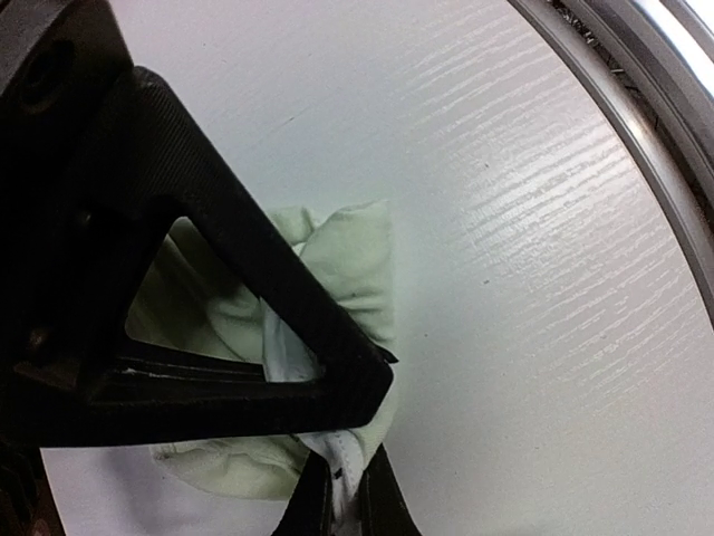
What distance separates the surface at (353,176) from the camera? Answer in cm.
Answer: ~10.6 cm
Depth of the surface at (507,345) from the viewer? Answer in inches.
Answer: ~3.5 in
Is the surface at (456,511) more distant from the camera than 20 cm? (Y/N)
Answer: N
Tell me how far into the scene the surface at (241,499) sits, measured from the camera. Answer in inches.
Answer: ~4.4 in
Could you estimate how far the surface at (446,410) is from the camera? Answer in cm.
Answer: ~9.3 cm
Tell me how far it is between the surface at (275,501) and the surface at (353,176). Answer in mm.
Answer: ~106 mm
